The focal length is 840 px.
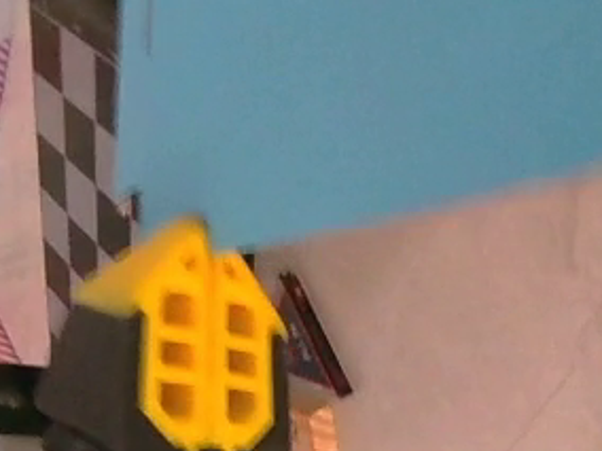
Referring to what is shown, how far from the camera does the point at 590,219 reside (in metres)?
0.276

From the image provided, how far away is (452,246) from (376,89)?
0.164 m

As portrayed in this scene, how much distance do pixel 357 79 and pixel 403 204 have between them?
3.2 centimetres

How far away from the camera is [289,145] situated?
7.94 inches

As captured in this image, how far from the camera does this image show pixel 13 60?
655mm

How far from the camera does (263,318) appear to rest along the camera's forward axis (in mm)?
229

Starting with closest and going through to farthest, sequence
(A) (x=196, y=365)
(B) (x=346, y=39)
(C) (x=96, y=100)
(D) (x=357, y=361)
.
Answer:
(B) (x=346, y=39) < (A) (x=196, y=365) < (D) (x=357, y=361) < (C) (x=96, y=100)

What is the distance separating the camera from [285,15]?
20.8 cm

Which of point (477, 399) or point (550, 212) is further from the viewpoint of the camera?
point (477, 399)

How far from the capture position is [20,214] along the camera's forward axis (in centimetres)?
73.0

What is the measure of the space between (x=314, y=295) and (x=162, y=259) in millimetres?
204

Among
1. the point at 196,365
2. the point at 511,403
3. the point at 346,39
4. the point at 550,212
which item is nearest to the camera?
the point at 346,39

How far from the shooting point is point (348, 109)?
0.185 meters

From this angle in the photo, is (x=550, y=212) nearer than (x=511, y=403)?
Yes

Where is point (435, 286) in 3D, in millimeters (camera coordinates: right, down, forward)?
(56, 26, 344)

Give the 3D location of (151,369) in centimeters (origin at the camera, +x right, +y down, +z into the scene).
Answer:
(-3.6, 3.5, 20.1)

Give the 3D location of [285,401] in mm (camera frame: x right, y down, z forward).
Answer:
(-4, 48, 225)

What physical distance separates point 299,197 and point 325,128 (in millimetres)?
18

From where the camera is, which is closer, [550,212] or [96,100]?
[550,212]

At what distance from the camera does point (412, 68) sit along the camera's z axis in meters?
0.169

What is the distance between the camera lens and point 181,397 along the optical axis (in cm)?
20.8

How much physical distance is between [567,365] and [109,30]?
0.276m
